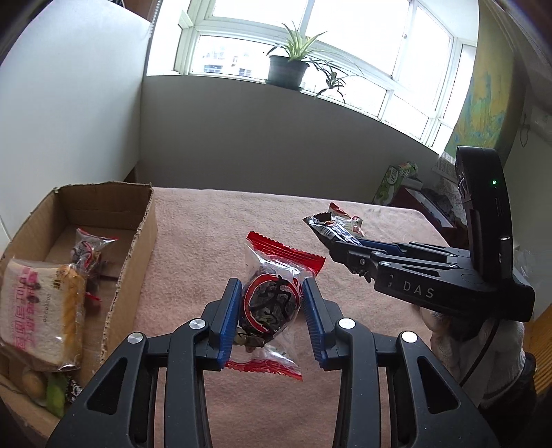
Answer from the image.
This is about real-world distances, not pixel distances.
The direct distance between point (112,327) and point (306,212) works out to 12.7 in.
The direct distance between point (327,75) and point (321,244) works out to 20.8 in.
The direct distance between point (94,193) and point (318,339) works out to 11.1 in.
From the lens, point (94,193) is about 7.6 in away.
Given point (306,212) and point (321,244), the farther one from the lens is point (306,212).
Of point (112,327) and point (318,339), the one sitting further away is point (112,327).
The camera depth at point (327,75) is 19.6 in.
